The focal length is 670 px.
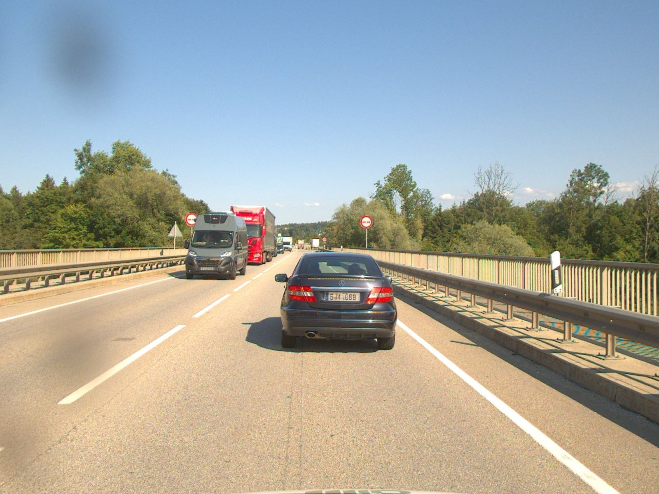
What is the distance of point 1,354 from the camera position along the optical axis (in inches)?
353

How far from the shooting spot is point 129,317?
13465 mm

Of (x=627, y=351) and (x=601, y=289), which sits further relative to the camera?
(x=601, y=289)

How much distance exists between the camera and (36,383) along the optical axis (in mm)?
7188

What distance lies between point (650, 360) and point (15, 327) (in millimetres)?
10079

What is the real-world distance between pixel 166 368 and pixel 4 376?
1.78 metres

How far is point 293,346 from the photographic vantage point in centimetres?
905

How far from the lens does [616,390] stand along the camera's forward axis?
268 inches

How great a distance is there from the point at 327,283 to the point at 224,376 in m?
1.83

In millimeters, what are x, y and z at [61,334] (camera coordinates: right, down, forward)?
(-4411, 1363, 10890)

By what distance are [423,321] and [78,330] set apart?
21.5 feet

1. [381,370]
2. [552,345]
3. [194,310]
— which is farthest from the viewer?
[194,310]

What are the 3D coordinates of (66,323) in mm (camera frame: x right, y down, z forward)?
(-4865, 1352, 12233)

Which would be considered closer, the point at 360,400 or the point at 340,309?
the point at 360,400

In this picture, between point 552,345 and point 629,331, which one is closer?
point 629,331

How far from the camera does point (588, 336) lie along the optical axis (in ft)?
32.1

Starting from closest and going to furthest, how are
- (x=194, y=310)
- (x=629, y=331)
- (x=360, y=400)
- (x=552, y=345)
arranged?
(x=360, y=400), (x=629, y=331), (x=552, y=345), (x=194, y=310)

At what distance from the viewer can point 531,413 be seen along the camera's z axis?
6113mm

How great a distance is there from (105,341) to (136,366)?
2252mm

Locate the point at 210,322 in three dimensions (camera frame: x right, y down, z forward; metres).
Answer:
(-2.31, 1.39, 12.88)

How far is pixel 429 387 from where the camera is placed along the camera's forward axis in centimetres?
727

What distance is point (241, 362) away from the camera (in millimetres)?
8679

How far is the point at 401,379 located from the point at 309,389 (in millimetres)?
1160
